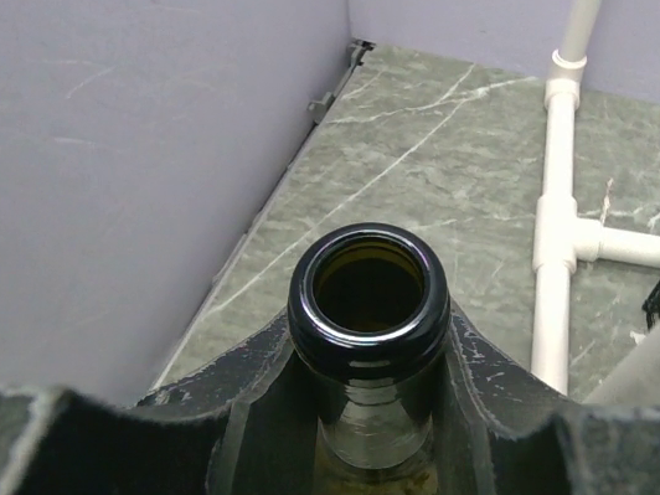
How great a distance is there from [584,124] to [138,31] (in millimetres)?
402

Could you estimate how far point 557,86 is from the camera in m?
0.494

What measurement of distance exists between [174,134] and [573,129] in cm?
36.6

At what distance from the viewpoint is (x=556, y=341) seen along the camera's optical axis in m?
0.359

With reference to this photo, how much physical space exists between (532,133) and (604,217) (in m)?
0.115

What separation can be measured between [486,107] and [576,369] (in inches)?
11.12

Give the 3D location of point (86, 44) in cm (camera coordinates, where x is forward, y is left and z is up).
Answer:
(29.9, 12.7, 10.8)

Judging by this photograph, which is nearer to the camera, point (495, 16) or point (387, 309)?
point (387, 309)

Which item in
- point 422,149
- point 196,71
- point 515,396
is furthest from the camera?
point 422,149

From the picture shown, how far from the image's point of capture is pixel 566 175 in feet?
1.433

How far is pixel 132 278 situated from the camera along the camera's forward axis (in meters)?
0.388

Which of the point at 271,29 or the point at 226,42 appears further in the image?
the point at 271,29

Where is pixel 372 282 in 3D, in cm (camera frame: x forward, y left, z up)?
(11.3, -0.9, -0.7)

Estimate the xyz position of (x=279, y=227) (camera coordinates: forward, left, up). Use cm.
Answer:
(48.0, 4.2, 1.8)

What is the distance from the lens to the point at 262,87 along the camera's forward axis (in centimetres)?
47.4

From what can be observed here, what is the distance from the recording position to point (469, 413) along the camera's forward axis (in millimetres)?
67

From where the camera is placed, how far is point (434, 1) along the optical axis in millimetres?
540

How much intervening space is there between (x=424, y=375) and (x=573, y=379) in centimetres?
31.8

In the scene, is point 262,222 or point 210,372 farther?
point 262,222

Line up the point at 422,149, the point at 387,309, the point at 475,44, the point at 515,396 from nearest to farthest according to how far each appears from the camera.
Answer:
the point at 515,396 → the point at 387,309 → the point at 422,149 → the point at 475,44

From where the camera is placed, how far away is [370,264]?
109mm

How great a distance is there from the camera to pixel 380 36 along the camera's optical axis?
0.607m

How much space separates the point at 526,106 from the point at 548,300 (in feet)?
0.787
